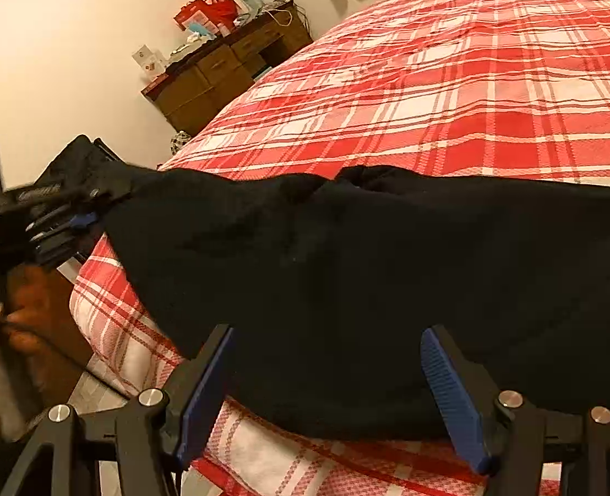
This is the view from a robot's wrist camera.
- brown dresser pixel: [225, 77]
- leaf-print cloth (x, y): Not in this picture
- spatial distance point [377, 74] to point [176, 137]: 75.6 in
